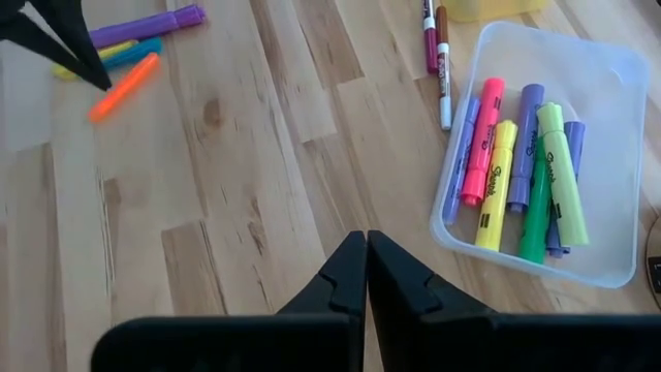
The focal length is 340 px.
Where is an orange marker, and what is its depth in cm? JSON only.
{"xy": [127, 86], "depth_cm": 32.9}
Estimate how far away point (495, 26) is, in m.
0.262
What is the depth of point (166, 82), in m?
0.333
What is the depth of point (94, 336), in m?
0.267
